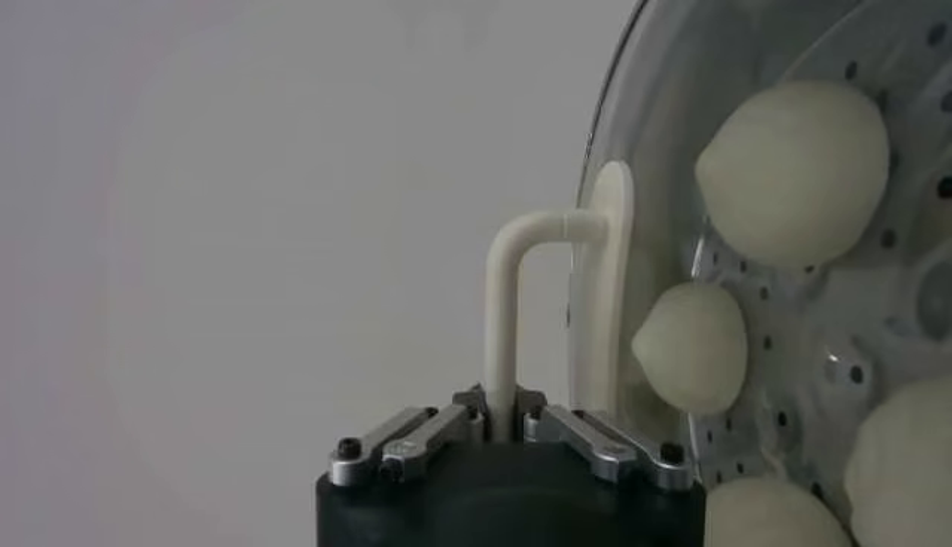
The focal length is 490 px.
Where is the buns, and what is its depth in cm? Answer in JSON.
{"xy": [795, 167], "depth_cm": 17.3}
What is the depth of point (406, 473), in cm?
12.5
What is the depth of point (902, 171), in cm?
17.0
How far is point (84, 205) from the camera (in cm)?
49.7
